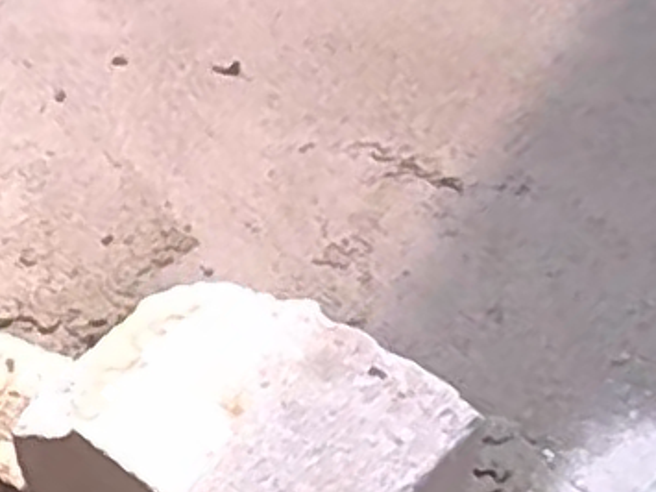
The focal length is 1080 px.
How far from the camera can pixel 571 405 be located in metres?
0.688

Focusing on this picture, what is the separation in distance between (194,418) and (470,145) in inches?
18.63

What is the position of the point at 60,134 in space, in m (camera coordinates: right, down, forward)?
(-0.227, -0.096, 0.896)

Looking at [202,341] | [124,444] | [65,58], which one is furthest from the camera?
[65,58]

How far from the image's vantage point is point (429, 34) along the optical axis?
1064 millimetres

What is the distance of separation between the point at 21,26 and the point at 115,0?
0.104 metres

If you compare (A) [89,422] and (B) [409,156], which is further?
(B) [409,156]

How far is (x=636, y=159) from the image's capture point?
0.909 metres

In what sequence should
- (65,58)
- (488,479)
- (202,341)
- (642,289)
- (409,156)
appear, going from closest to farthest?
(202,341), (488,479), (642,289), (409,156), (65,58)

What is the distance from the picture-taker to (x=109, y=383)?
20.53 inches

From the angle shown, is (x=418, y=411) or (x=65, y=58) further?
(x=65, y=58)

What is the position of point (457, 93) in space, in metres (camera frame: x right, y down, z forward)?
(0.108, -0.131, 0.974)

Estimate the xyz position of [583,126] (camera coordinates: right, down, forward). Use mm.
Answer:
(206, -97, 946)

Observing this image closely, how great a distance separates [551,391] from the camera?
2.287 feet

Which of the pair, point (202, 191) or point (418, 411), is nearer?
point (418, 411)

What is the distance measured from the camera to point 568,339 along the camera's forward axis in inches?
29.00

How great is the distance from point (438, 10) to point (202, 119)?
310mm

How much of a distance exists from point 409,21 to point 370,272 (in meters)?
0.399

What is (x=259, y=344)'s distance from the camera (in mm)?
545

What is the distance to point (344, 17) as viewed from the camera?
42.66 inches

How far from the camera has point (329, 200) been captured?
0.844 meters

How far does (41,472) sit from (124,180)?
1.091 ft

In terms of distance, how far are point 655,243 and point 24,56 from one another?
0.571 m
